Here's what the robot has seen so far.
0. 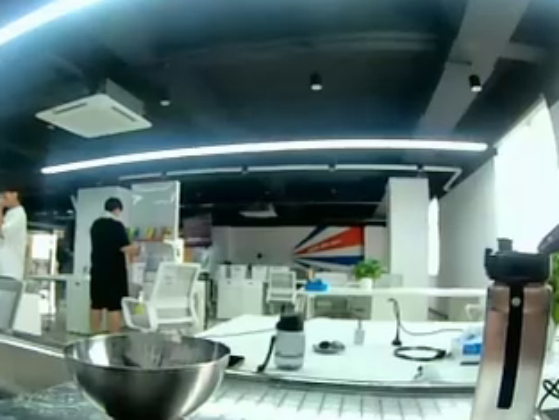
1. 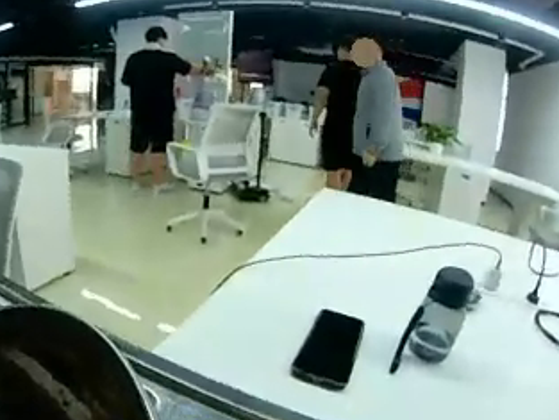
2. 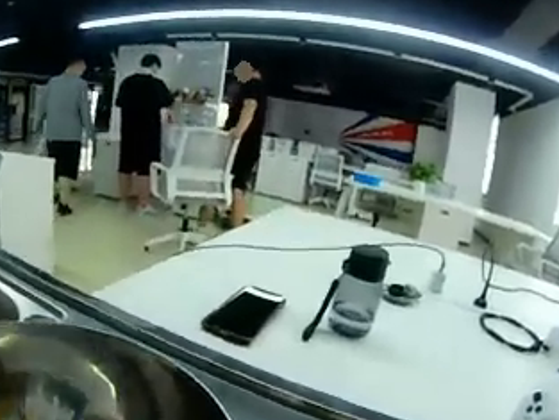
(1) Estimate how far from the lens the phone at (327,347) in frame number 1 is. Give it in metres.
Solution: 0.50
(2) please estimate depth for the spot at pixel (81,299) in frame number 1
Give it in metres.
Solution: 1.77
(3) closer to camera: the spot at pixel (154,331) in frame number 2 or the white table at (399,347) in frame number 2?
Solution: spot at pixel (154,331) in frame number 2
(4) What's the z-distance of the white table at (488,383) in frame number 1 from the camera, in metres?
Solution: 0.46
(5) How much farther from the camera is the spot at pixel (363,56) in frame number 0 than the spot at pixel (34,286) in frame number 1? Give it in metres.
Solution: 1.65
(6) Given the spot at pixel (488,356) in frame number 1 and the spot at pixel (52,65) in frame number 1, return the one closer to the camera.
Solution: spot at pixel (488,356) in frame number 1
